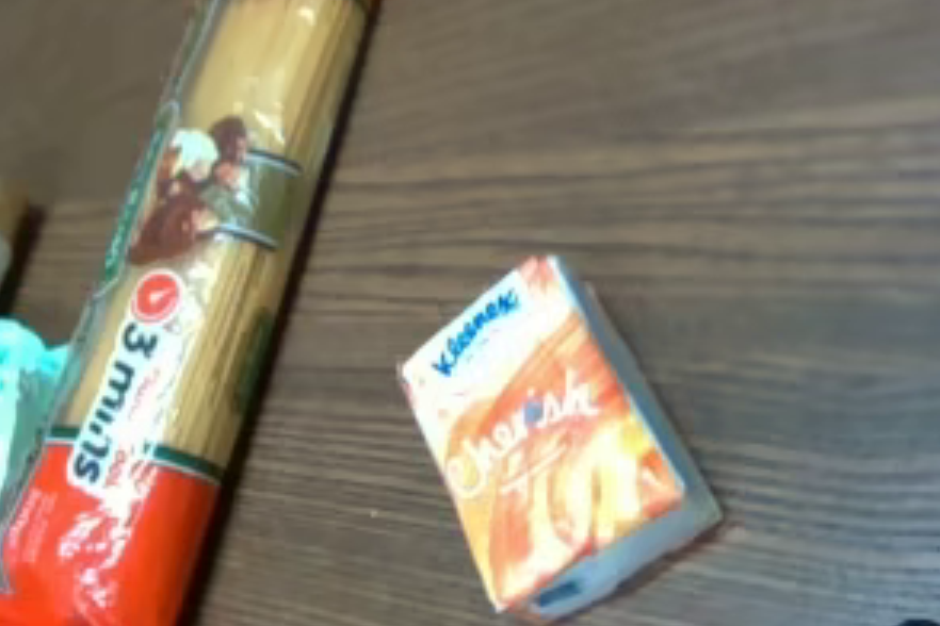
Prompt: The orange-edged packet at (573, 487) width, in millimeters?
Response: 53 millimeters

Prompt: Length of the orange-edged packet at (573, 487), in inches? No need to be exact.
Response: 3 inches

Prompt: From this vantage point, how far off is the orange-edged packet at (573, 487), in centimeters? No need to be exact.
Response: 23 centimeters

